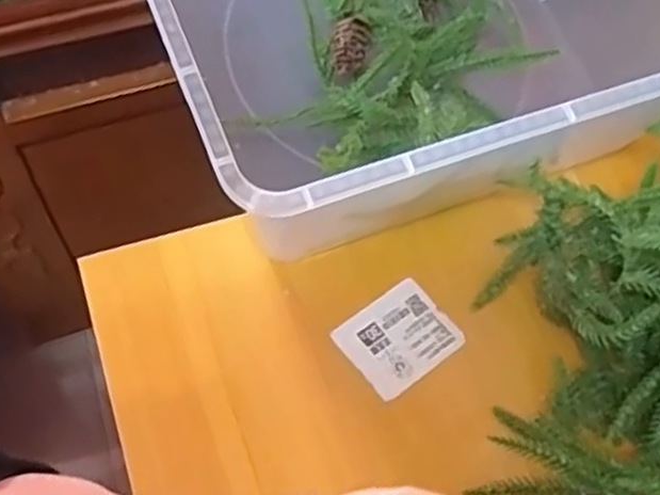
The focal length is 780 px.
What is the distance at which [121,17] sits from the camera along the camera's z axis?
553mm

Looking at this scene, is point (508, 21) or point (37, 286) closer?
point (508, 21)

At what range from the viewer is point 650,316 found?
1.207ft

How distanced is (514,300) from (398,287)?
0.064 meters

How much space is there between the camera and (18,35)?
1.750ft

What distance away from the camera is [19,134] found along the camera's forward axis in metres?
0.639

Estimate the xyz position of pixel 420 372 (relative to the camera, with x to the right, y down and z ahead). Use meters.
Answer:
(0.048, 0.066, 0.415)

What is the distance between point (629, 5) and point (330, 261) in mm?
299

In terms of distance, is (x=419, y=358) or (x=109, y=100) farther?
(x=109, y=100)

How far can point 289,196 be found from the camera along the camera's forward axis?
0.302m

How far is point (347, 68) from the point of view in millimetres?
466

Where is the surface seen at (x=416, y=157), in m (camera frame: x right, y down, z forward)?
(0.035, -0.036, 0.314)

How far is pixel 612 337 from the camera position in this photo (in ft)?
1.226

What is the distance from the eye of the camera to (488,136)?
0.322m

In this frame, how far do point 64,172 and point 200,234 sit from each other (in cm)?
31.9

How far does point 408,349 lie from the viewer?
42.2cm

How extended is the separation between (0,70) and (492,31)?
397 millimetres

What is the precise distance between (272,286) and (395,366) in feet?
0.265

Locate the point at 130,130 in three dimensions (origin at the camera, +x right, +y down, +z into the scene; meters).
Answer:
(-0.176, -0.103, 0.691)

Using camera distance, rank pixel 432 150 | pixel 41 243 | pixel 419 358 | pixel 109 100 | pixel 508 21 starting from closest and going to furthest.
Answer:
pixel 432 150 → pixel 419 358 → pixel 508 21 → pixel 109 100 → pixel 41 243

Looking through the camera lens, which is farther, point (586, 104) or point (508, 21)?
point (508, 21)

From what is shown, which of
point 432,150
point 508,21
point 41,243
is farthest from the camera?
point 41,243
